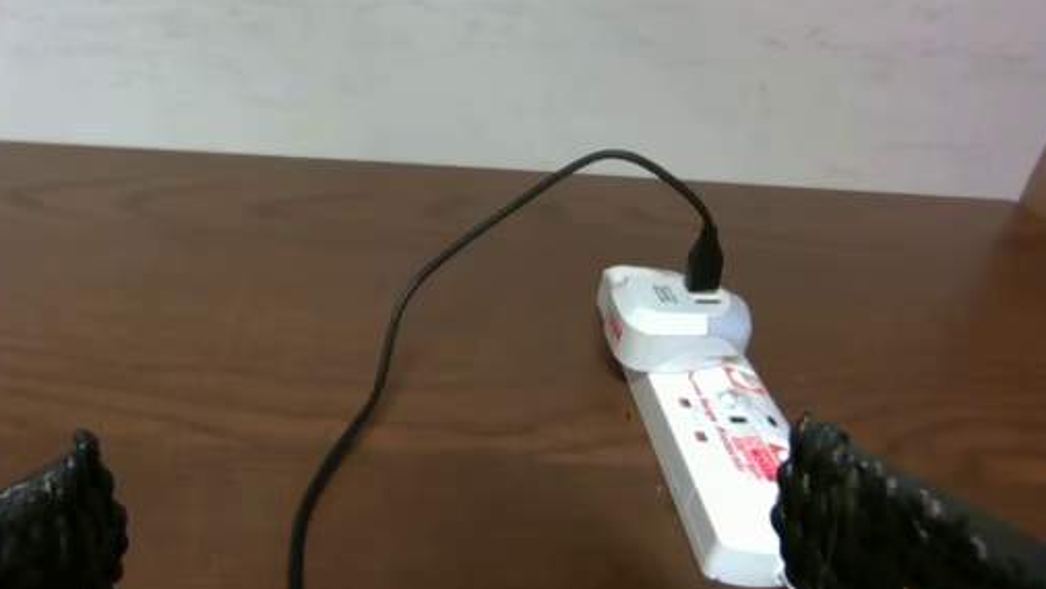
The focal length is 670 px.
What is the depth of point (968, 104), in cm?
58.7
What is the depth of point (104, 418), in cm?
32.6
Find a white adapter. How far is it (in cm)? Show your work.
Position in the image: (677, 329)
Edge pixels: (656, 272), (778, 572)
Size in pixels = √((778 − 656)² + (572 − 272)²) = 324 px
Real size ≈ 15.0 cm
Distance = focal length × real size / size in pixels = 670 × 15.0 / 324 = 31.0 cm
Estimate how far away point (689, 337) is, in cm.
33.0
